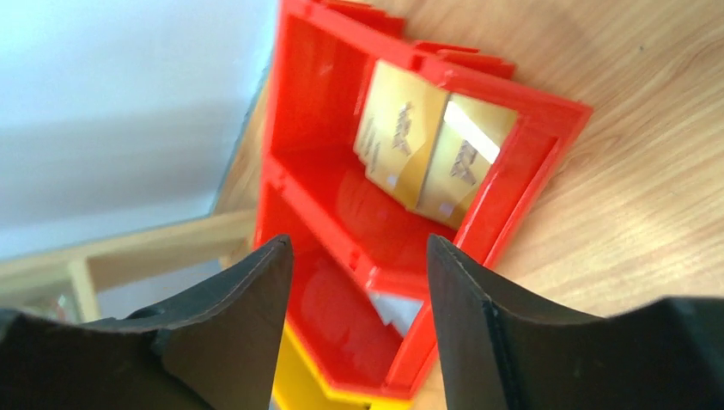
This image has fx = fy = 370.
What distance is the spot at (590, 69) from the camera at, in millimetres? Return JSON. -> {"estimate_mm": 178}
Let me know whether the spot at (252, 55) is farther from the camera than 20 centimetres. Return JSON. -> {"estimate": true}
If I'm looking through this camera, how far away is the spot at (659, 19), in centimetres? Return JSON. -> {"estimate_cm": 15.5}
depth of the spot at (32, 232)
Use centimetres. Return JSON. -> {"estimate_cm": 53.3}
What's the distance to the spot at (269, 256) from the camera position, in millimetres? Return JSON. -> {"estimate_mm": 120}
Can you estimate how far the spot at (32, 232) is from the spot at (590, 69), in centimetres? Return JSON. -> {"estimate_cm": 70.3}
